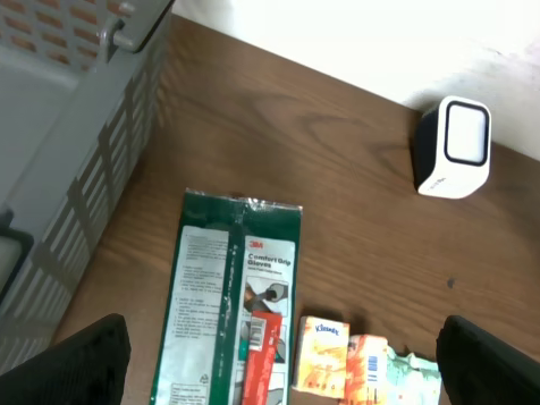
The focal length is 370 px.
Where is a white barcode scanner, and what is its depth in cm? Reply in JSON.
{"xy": [453, 137], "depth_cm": 49.1}
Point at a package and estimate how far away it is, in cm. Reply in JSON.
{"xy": [238, 234], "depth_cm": 42.4}
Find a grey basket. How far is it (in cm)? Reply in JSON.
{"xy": [36, 69], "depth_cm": 40.9}
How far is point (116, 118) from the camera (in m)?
0.225
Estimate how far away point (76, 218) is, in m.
0.223
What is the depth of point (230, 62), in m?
0.520
